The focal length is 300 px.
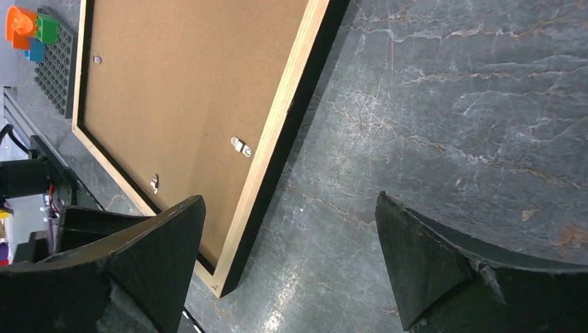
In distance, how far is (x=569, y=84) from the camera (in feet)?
0.430

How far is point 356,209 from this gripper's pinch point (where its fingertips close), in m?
0.067

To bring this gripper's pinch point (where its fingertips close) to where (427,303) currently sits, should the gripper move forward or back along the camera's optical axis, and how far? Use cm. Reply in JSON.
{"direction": "back", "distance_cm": 5.8}

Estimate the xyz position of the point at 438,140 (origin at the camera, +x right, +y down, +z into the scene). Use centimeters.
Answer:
(8.0, -1.5, 16.4)

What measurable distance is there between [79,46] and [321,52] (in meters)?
0.347

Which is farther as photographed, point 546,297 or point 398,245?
point 398,245

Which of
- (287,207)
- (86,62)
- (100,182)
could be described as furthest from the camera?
(100,182)

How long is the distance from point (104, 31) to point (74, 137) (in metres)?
0.206

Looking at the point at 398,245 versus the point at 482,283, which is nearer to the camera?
the point at 482,283

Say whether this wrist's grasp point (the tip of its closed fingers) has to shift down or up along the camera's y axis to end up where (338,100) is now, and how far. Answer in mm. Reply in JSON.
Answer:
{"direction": "up", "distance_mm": 61}

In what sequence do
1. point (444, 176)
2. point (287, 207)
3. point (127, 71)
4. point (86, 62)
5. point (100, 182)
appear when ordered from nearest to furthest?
point (444, 176)
point (287, 207)
point (127, 71)
point (86, 62)
point (100, 182)

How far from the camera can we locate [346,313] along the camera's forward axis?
0.213 meters

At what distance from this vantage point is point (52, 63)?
0.457m

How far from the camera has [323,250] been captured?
217 millimetres

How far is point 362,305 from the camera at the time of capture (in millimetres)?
204

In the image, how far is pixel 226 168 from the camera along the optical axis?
25.4 centimetres

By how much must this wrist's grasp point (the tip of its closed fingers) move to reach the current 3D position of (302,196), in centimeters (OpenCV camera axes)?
(0.9, 0.5, 7.3)

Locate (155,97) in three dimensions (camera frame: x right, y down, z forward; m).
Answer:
(-0.139, -0.071, 0.304)

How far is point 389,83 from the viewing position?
17.6cm

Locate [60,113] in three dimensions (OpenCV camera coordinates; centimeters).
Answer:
(-35.4, -8.3, 45.3)

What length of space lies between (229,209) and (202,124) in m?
0.079

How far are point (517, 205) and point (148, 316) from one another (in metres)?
0.168

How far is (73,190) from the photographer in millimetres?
477

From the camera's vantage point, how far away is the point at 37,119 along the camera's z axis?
1.840 ft

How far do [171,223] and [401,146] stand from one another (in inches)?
5.20

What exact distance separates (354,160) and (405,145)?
34 millimetres

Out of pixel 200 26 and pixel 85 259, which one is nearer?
pixel 85 259
